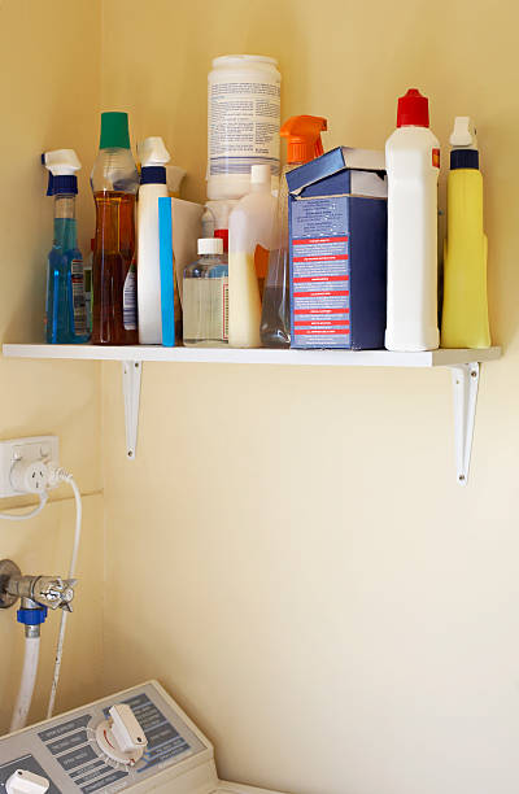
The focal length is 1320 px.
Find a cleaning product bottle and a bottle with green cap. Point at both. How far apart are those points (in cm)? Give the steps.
Cleaning product bottle: pixel (411, 228), depth ≈ 140.3 cm
Bottle with green cap: pixel (114, 235), depth ≈ 168.8 cm
Offset across the image ≈ 34.7 cm
Depth offset = 168.8 − 140.3 = 28.5 cm
Distance = √(offset across the image² + depth offset²) = √(34.7² + 28.5²) = 44.9 cm
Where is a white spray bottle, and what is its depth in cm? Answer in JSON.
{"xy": [151, 236], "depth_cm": 163.9}
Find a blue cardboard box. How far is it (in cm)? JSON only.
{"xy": [339, 251], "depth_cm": 143.7}
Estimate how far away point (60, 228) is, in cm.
173.7
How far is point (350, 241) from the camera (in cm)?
142.8
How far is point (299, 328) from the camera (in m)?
1.48
